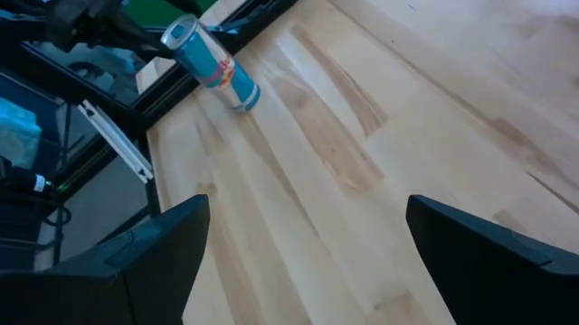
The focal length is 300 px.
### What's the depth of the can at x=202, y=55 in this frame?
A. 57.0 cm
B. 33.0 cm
B

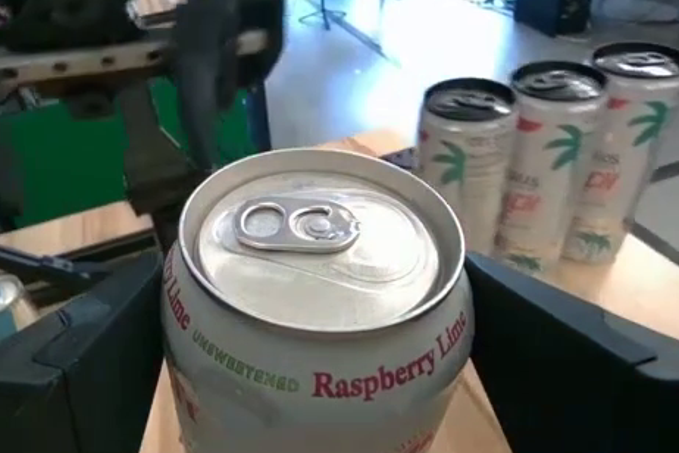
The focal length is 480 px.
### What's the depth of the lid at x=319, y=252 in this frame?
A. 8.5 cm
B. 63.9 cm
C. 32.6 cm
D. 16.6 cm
A

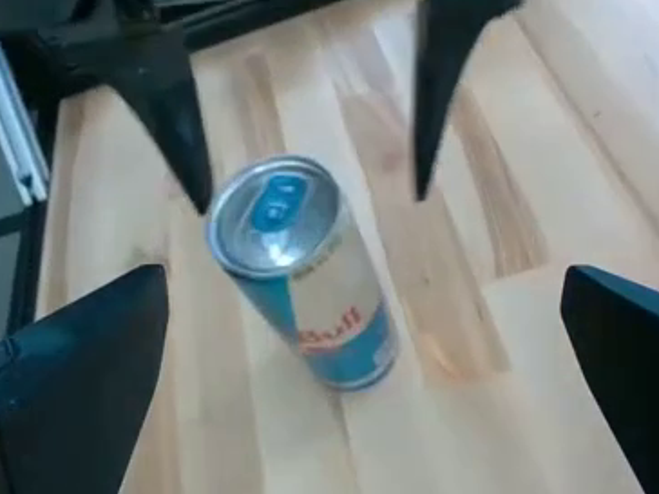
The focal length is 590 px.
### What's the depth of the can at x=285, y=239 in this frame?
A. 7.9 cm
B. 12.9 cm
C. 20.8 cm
C

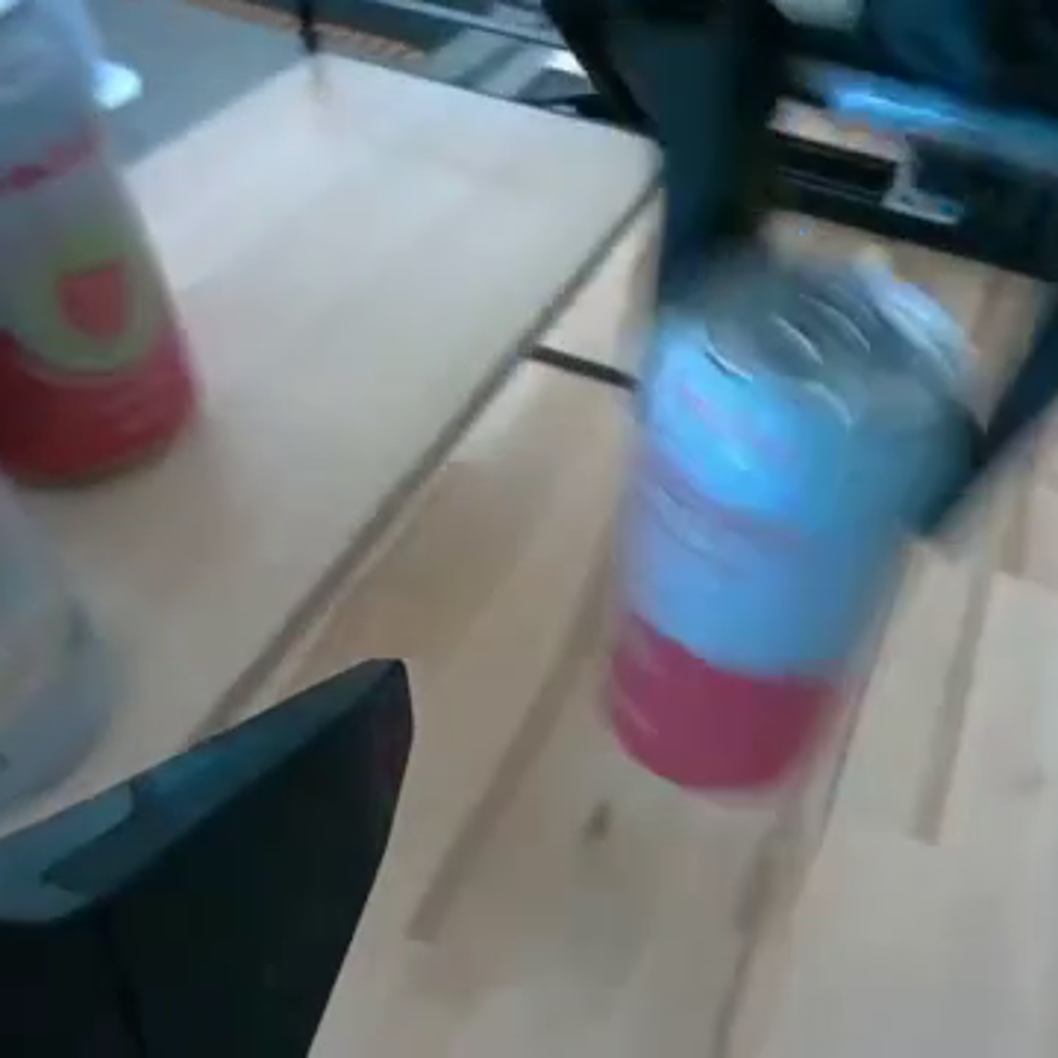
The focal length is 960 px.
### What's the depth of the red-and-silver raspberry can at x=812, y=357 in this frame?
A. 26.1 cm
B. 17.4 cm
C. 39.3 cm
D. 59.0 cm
B

